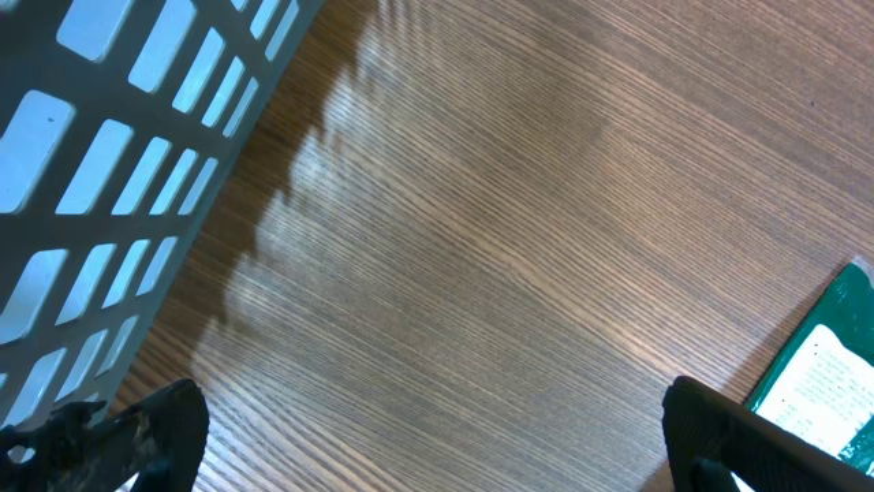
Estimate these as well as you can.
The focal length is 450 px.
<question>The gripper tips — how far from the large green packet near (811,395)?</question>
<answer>about 10.3 in</answer>
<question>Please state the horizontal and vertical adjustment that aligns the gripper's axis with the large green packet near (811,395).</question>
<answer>right by 8.2 in, down by 4.3 in</answer>
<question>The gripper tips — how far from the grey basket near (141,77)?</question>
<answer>about 5.0 in</answer>
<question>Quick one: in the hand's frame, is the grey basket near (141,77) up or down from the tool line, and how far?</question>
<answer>up by 2.4 in</answer>
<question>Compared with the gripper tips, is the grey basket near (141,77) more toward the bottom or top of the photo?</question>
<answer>top</answer>
